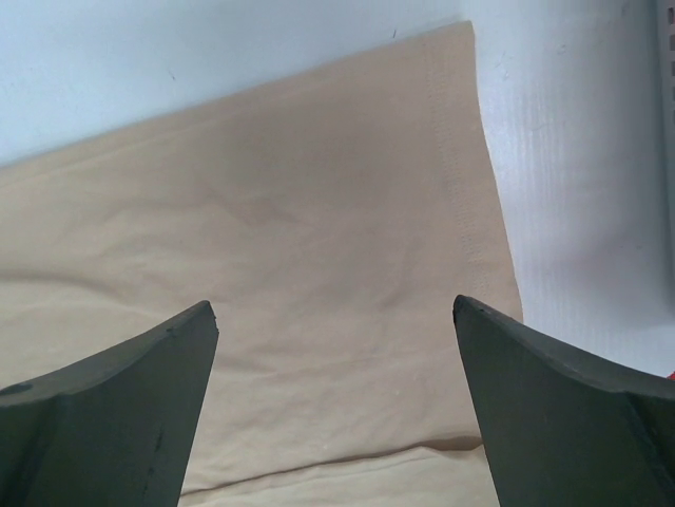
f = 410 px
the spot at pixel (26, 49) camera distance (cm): 19.9
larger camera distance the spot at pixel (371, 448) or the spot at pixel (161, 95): spot at pixel (371, 448)
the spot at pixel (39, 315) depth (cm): 24.6
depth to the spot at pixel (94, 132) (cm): 21.1
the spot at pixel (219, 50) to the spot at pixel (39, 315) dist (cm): 18.9
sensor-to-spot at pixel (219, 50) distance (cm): 19.8
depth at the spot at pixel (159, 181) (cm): 21.8
